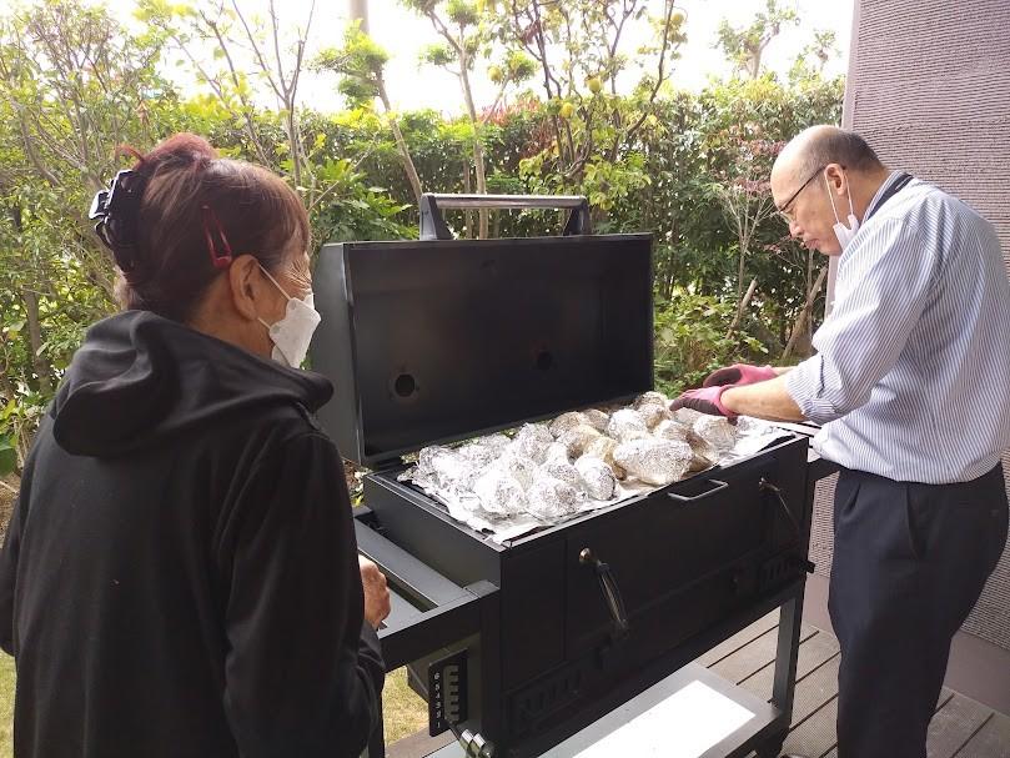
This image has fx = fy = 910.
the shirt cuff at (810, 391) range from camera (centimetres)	174
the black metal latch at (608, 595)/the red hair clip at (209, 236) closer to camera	red hair clip
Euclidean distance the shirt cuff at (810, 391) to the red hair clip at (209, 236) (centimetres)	116
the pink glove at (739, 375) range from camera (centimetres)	212
